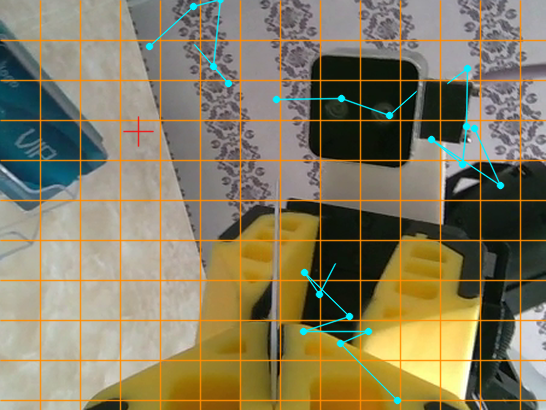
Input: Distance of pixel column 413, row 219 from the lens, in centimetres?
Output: 18.1 cm
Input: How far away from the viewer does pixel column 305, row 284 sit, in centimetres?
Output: 16.5 cm
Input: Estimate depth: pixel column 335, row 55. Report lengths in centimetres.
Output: 17.7 cm
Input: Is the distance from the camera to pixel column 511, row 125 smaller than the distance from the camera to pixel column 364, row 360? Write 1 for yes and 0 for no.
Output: 0
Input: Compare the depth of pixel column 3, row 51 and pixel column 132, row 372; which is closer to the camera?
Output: pixel column 3, row 51
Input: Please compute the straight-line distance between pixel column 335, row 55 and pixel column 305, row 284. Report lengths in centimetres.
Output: 8.6 cm
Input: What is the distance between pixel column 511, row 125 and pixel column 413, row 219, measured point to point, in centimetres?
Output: 54.1 cm
